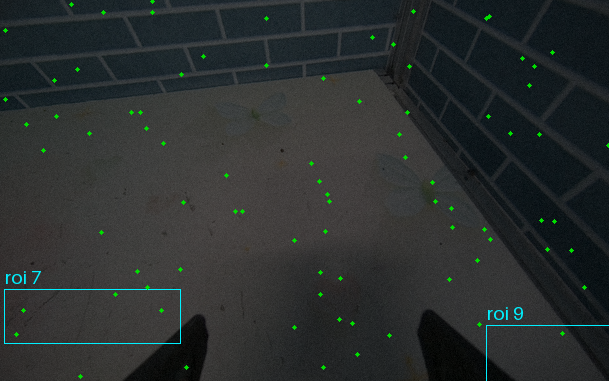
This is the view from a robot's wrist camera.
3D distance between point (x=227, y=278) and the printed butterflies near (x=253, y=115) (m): 0.22
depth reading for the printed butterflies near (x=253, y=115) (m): 0.32
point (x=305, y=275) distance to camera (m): 0.18
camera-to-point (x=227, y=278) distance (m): 0.18
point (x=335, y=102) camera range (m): 0.33
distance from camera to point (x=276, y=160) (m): 0.26
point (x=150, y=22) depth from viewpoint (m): 0.33
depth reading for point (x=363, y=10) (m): 0.37
